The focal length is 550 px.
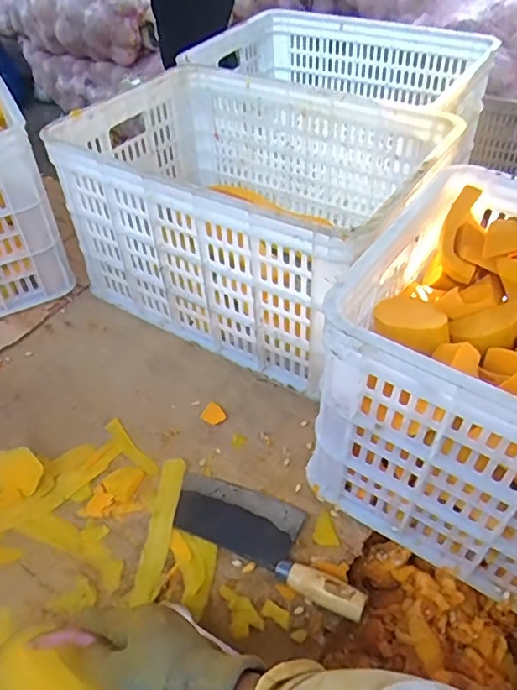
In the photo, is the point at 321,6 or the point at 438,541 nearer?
the point at 438,541

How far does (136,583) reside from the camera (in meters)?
0.624

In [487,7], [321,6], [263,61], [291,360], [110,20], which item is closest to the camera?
[291,360]

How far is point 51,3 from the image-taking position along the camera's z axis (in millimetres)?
1929

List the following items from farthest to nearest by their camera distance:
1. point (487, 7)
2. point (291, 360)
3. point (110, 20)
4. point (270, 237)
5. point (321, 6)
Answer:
point (321, 6) > point (110, 20) > point (487, 7) > point (291, 360) > point (270, 237)

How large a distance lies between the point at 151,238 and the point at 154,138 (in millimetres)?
305

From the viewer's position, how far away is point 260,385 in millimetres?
853

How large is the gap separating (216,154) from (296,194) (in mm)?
183

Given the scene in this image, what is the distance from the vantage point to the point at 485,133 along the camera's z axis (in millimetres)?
1601

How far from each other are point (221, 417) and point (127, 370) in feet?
0.603

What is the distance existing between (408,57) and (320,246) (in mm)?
732

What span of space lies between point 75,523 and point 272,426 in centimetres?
29.0

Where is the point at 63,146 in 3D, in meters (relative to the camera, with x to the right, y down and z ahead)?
(-0.275, -0.280, 0.780)

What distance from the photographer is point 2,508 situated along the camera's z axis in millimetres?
707

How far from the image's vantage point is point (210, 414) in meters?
0.805

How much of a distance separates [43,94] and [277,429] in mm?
2210

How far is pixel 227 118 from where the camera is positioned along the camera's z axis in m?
1.032

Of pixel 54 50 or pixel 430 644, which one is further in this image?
pixel 54 50

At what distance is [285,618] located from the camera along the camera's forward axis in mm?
593

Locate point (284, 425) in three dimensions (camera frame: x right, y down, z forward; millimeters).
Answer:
(37, 116, 799)

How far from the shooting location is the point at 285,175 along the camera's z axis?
1051mm

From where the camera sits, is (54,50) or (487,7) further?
(54,50)

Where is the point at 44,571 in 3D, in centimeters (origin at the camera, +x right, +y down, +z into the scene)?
(-25.3, 26.7, 65.2)
